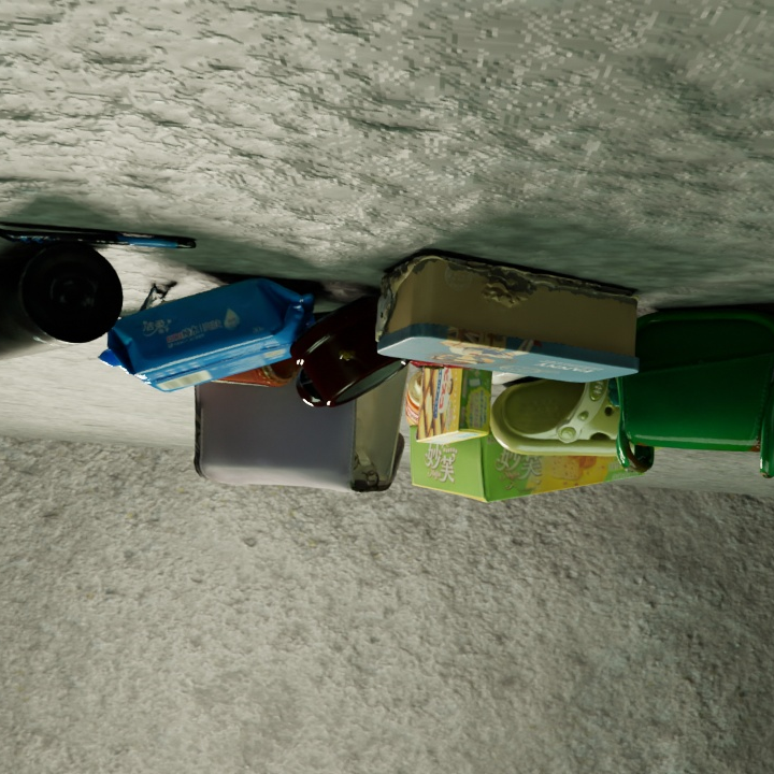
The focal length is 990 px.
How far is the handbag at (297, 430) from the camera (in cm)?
92.2
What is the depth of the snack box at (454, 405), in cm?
92.1
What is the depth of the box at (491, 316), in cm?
67.1
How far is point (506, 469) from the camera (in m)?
1.03
